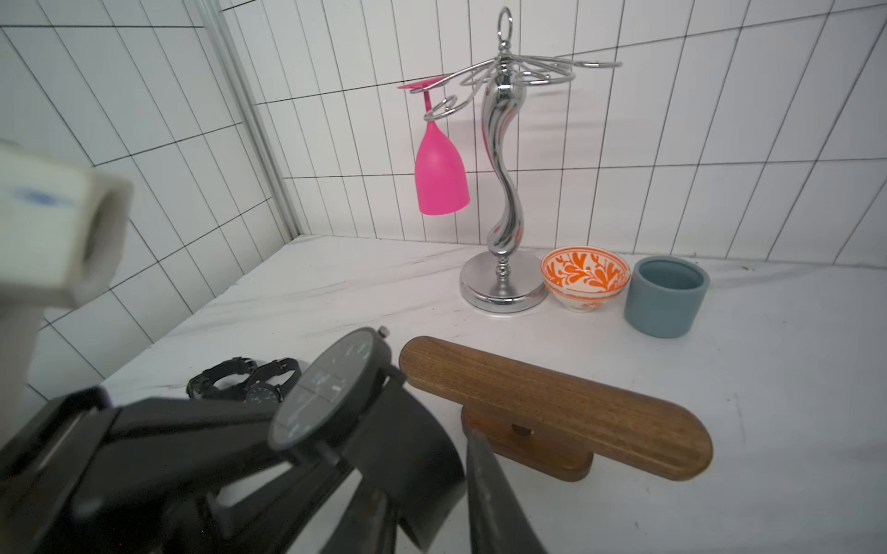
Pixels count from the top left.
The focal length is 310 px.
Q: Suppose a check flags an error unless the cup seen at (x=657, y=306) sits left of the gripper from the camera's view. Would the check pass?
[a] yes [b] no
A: [b]
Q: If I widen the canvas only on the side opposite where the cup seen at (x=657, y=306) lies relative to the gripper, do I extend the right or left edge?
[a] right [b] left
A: [b]
